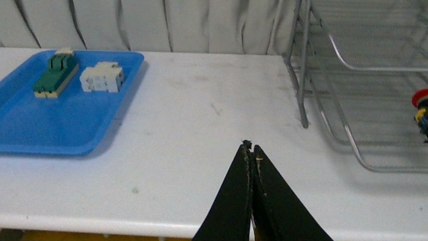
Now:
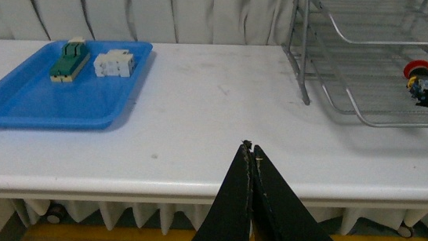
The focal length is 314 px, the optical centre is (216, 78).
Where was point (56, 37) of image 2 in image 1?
[46, 44]
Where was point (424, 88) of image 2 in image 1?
out of view
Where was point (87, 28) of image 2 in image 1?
[77, 36]
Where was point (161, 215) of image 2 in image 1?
hidden
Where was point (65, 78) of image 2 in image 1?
[50, 93]
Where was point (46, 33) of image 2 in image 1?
[36, 40]
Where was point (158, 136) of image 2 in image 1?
[142, 165]
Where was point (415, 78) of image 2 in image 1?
[425, 111]
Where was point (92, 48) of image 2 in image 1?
[82, 59]
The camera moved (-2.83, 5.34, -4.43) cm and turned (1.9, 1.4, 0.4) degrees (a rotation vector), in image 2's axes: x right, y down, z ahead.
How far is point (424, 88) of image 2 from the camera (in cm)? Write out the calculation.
Match in image 1: out of view, so can't triangulate
Depth ≈ 42.2 cm
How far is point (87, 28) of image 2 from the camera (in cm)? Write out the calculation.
Match in image 1: (77, 36)
Lens distortion: small
Without the rotation = (77, 36) rotated by (-1.9, -1.4, -0.4) degrees = (68, 47)
Shift in x = 68 - 87 = -19 px
Pixels from centre = 68 - 216 = -148 px
Depth = (focal length * move right - pixels from centre * move ahead) / shift = (314 * (-2.83) - (-148) * (-4.43)) / (-19) = (-888.62 - 655.64) / (-19) = -1544.26 / (-19) = 81.3 cm
